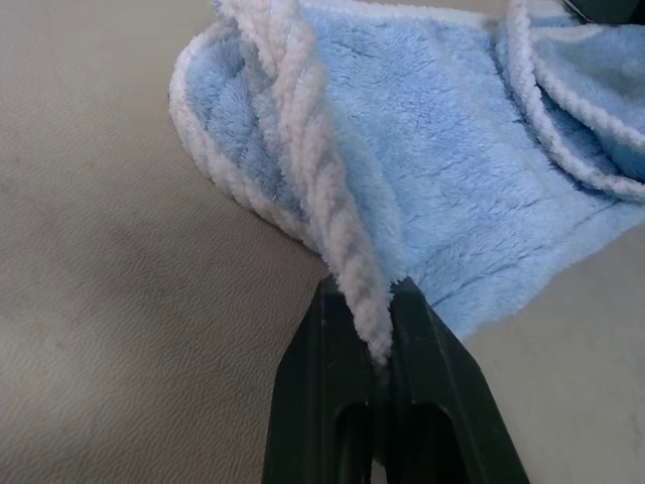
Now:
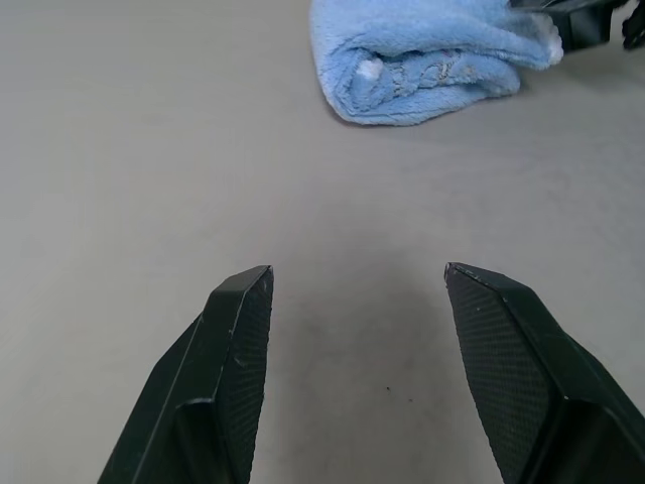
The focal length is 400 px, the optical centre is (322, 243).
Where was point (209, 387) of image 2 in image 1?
on the gripper
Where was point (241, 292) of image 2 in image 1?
on the gripper
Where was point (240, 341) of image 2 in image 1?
on the gripper
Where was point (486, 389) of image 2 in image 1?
on the gripper
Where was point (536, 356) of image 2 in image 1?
on the gripper
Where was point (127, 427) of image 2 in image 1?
on the gripper
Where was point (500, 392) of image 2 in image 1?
on the gripper
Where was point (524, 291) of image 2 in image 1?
on the gripper
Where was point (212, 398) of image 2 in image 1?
on the gripper
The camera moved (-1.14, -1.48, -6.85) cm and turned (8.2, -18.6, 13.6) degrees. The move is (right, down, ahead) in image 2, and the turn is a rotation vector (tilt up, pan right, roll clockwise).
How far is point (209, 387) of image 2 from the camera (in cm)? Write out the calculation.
In image 1: it moves with the camera, so can't triangulate
Depth by eye ≈ 6.0 cm
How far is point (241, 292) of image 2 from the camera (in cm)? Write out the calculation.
In image 1: it moves with the camera, so can't triangulate
Depth by eye ≈ 7.7 cm
